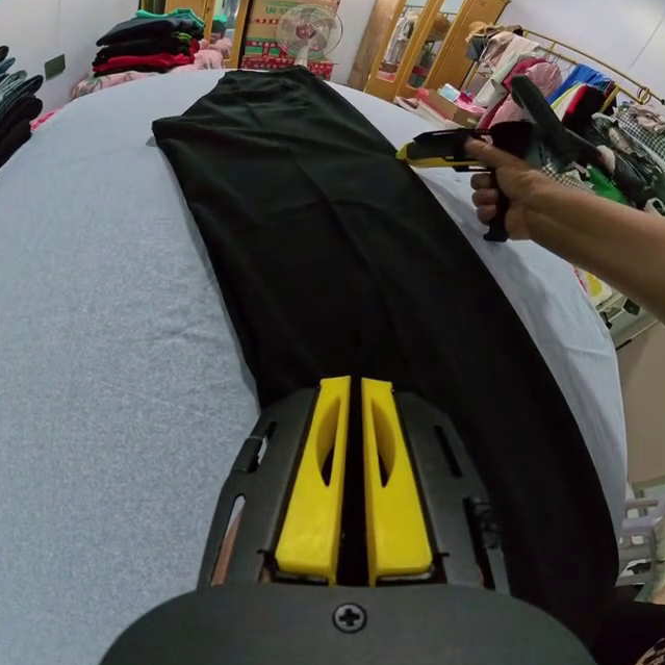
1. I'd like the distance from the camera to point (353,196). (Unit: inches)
10.9 in
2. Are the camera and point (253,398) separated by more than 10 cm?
yes
